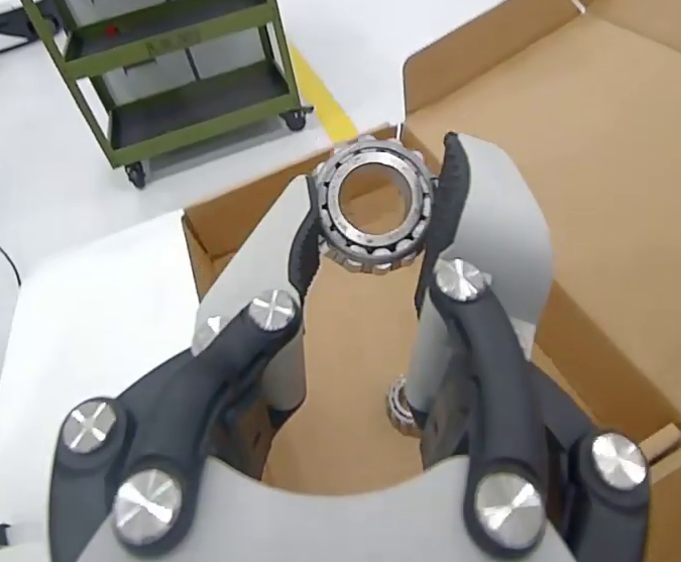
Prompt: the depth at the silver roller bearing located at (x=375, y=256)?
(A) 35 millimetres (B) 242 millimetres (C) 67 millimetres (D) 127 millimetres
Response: D

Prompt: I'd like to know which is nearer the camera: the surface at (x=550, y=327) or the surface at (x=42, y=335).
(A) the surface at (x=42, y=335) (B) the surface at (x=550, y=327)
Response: B

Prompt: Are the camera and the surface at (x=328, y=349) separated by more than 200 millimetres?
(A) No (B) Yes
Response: B

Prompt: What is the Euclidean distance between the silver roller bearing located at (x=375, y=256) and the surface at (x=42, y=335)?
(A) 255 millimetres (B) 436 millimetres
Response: B

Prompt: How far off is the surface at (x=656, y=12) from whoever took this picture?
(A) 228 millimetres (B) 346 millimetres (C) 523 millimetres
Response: B

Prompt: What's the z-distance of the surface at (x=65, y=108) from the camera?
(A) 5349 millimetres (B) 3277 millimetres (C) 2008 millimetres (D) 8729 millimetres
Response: C

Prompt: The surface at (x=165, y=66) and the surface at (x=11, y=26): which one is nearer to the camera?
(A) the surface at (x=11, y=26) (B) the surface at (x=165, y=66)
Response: B

